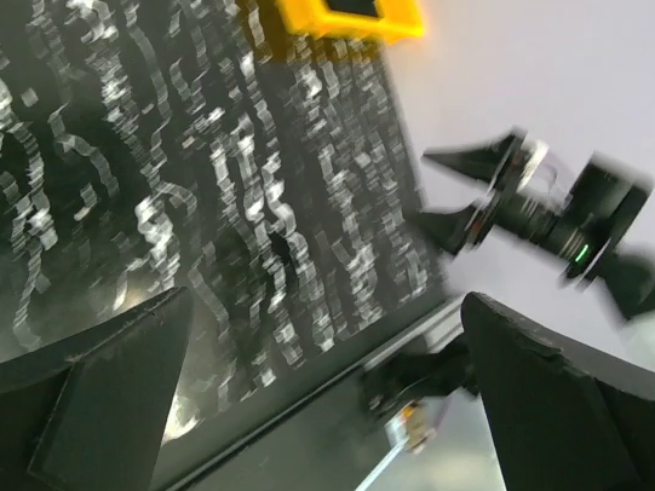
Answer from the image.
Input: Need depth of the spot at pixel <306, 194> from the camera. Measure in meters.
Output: 0.598 m
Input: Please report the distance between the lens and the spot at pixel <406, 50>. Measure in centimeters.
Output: 91.7 cm
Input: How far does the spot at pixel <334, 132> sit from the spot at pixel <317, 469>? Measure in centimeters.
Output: 43.8 cm
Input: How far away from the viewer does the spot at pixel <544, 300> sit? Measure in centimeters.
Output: 85.3 cm
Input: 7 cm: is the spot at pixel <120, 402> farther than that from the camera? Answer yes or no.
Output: Yes
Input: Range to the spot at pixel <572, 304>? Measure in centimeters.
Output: 82.7 cm
